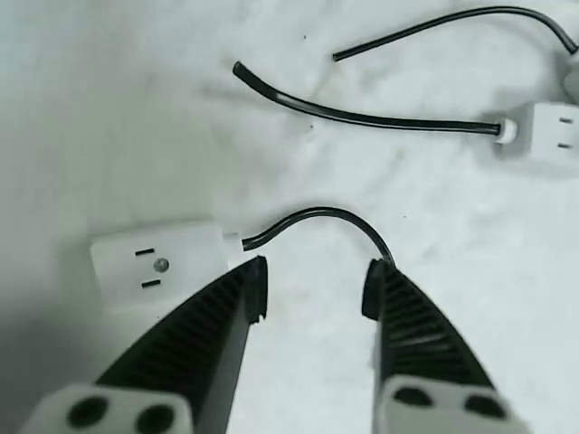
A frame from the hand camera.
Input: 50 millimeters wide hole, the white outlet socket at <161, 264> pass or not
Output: Yep.
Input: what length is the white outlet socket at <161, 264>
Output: Around 54 millimeters.
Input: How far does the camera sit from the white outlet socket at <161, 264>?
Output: Around 173 millimeters.
